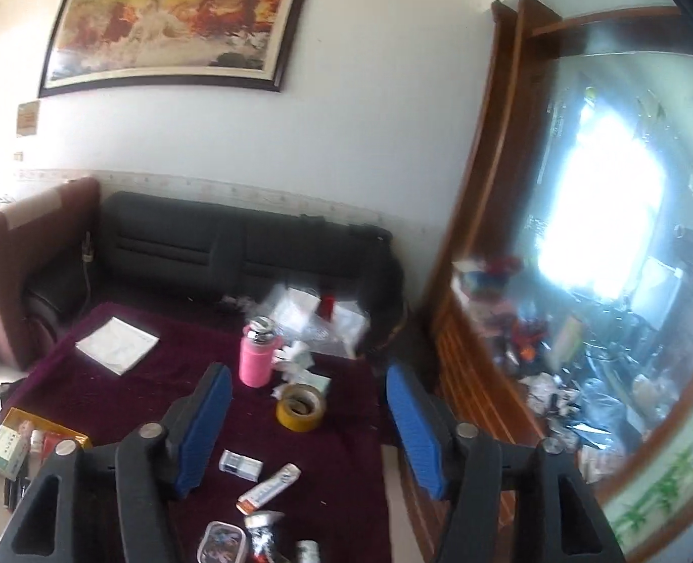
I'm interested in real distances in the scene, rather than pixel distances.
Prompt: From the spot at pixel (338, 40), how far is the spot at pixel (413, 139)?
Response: 72 centimetres

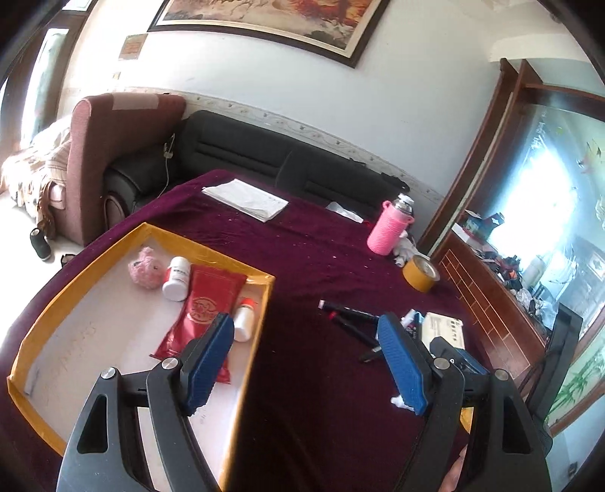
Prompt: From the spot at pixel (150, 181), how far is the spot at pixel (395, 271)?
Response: 129 centimetres

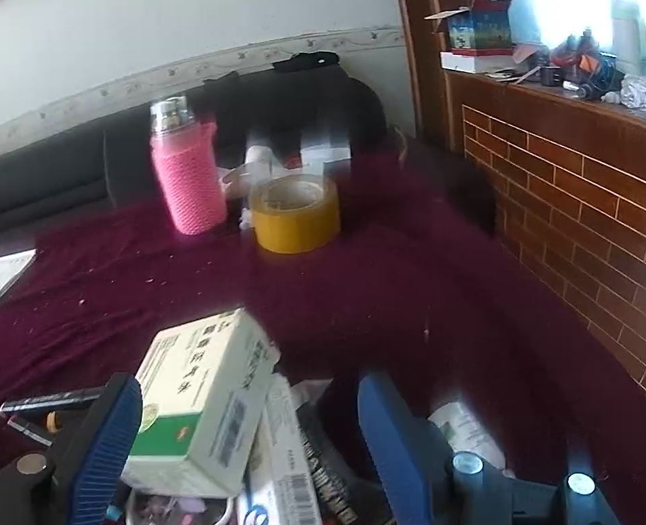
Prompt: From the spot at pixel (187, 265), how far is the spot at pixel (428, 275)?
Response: 28 centimetres

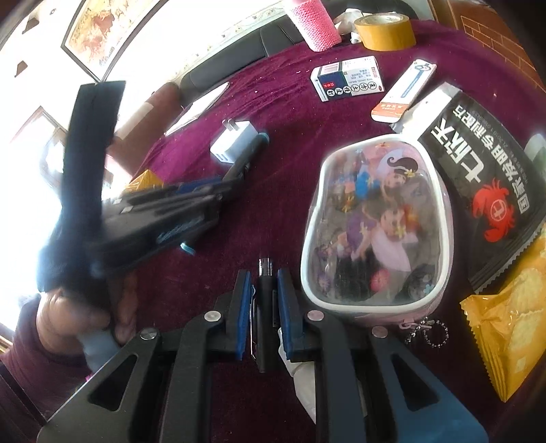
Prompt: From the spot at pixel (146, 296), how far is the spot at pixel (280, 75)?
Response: 43 centimetres

